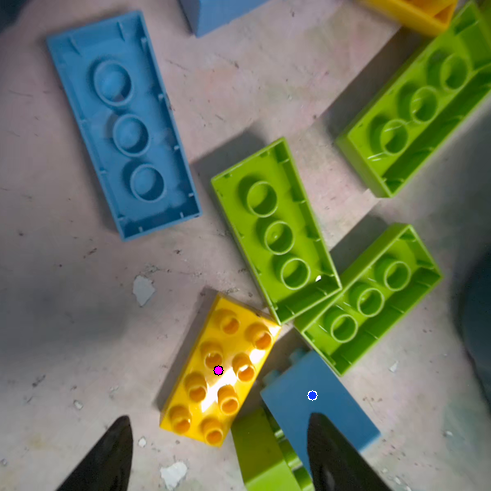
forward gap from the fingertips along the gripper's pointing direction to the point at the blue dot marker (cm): 2
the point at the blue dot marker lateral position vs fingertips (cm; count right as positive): 4
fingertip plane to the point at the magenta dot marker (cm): 3
